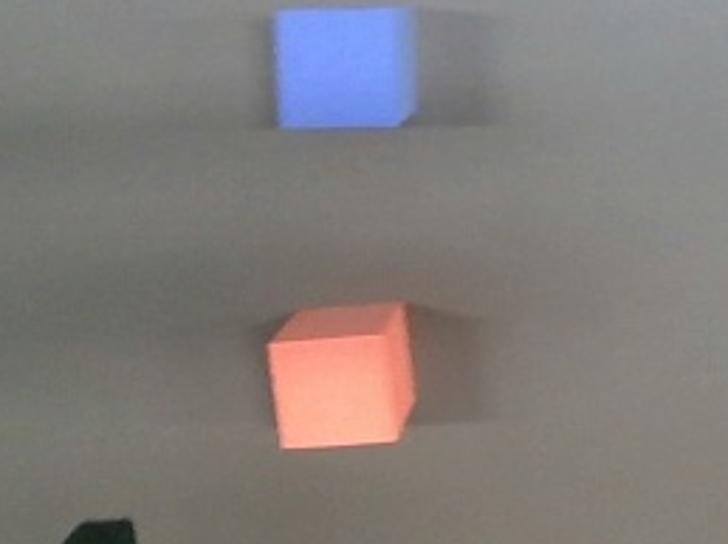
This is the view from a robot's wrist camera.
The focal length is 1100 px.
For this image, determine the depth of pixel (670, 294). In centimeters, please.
Its depth is about 60.9 centimeters.

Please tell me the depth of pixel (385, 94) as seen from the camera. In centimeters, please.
About 54.2 centimeters from the camera.

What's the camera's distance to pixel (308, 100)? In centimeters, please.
Estimated at 55.8 centimeters.

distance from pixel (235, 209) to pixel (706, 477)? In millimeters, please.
They're about 316 millimeters apart.

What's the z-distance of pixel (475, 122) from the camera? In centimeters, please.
Pixel (475, 122) sits about 60.5 centimeters away.

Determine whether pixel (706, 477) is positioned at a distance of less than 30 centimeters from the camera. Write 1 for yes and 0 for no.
0

